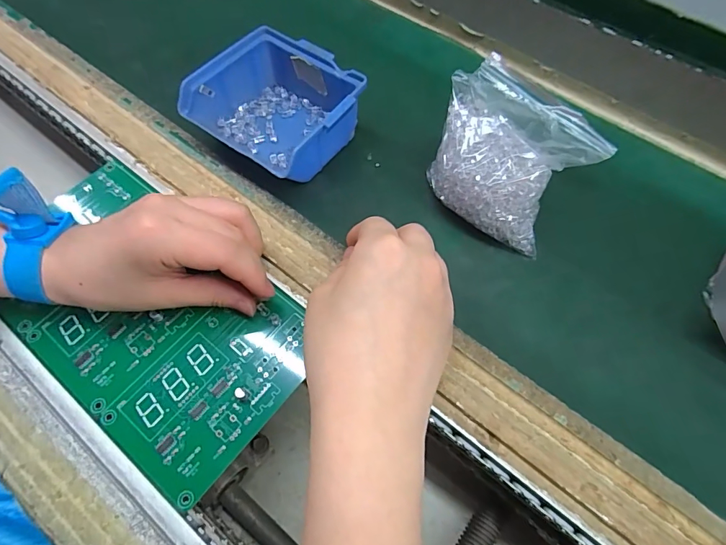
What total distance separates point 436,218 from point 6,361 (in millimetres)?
282

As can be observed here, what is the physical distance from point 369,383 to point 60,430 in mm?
183

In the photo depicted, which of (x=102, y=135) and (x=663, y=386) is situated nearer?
(x=663, y=386)

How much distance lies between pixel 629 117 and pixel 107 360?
41.4 centimetres

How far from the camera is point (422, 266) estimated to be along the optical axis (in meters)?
0.207

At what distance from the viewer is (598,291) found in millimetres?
283

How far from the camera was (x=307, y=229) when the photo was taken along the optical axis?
0.972 feet

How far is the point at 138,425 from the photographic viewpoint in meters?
0.250

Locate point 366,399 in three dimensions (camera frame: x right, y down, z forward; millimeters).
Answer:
(2, 52, 178)

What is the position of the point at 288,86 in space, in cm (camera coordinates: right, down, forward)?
(-5.9, -14.8, 34.8)

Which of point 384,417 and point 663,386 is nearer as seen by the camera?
point 384,417

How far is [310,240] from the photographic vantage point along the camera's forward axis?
0.960ft

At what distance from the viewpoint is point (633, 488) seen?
22.8 centimetres

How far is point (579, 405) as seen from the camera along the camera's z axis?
24.6cm

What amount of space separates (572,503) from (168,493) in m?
0.214

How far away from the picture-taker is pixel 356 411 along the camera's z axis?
0.177 m

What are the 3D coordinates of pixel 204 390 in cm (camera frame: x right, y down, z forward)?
(-9.4, 7.0, 25.9)

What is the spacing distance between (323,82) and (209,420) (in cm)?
24.3

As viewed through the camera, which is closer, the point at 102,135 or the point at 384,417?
the point at 384,417

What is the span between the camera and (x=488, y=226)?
0.931 ft

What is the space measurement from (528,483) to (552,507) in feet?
0.055

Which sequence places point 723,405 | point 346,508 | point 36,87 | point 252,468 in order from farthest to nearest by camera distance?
point 36,87
point 252,468
point 723,405
point 346,508

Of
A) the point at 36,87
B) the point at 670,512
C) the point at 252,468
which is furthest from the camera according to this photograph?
the point at 36,87
